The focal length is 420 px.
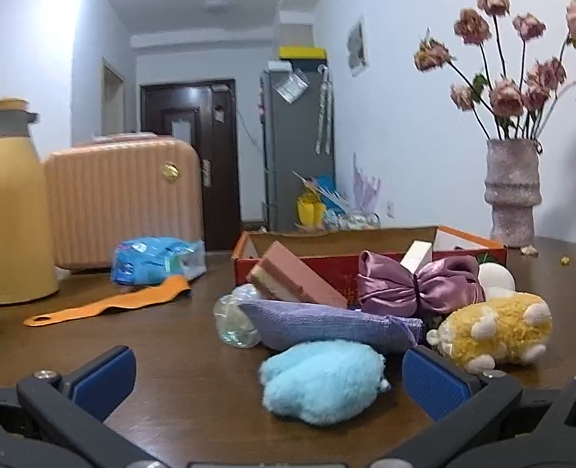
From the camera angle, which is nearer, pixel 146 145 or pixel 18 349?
pixel 18 349

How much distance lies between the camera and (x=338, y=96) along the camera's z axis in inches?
123.84

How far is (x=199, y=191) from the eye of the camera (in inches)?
30.76

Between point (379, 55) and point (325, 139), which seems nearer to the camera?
point (379, 55)

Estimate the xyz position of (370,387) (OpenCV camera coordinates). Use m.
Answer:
(0.055, 0.100, 0.259)

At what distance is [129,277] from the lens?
0.634m

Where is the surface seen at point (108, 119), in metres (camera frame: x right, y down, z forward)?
(-1.828, -1.185, 3.928)

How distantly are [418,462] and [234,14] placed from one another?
15.607 ft

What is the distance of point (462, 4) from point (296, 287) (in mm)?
1394

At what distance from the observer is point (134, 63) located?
14.993 feet

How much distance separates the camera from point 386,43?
2.054 meters

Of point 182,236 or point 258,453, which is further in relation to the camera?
point 182,236

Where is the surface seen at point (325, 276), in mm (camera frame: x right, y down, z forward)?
(42, 47, 463)

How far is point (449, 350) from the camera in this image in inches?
12.01

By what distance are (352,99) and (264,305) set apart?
8.937 ft

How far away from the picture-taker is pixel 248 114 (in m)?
4.948

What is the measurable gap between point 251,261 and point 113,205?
1.277 feet

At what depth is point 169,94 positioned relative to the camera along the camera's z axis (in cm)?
481.0

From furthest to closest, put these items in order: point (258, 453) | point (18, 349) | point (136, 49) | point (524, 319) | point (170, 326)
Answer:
point (136, 49) → point (170, 326) → point (18, 349) → point (524, 319) → point (258, 453)

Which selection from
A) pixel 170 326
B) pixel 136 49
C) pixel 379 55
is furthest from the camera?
pixel 136 49

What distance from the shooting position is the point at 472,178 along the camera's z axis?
1400 mm

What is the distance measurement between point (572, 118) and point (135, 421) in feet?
3.589

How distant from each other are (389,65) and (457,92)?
1.312 m
